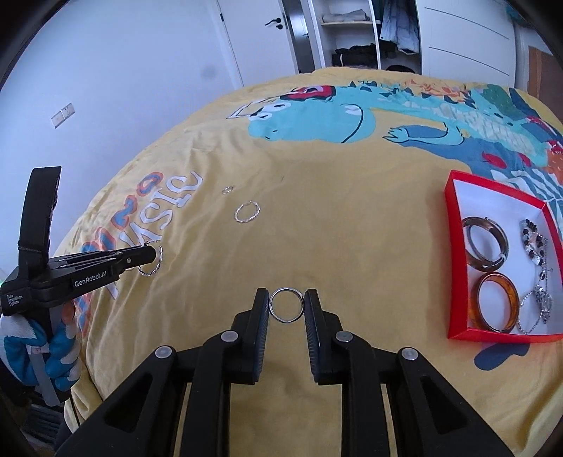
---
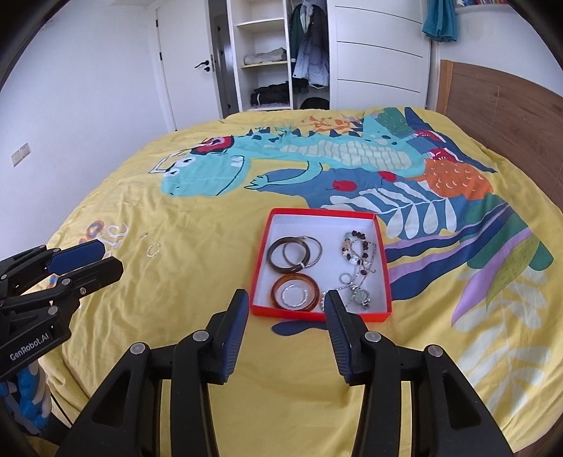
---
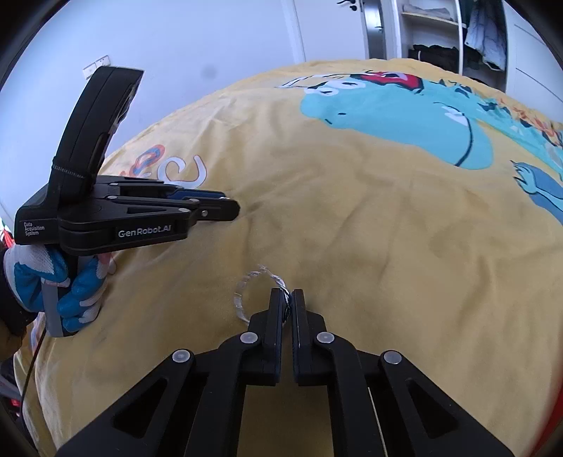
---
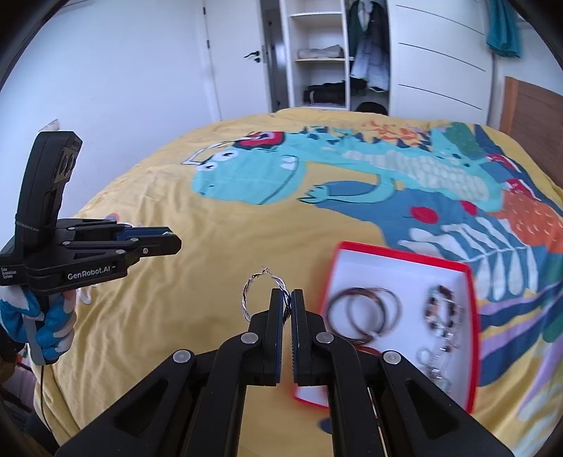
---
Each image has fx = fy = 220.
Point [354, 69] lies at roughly 104.2 cm from the camera.
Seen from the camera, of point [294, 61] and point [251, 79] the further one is point [251, 79].
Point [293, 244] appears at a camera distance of 34.4 cm.
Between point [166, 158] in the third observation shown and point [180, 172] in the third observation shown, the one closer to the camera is point [180, 172] in the third observation shown.
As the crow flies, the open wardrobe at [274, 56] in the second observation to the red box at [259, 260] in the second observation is 162.7 cm.
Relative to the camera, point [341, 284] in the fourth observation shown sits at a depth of 28.1 cm.
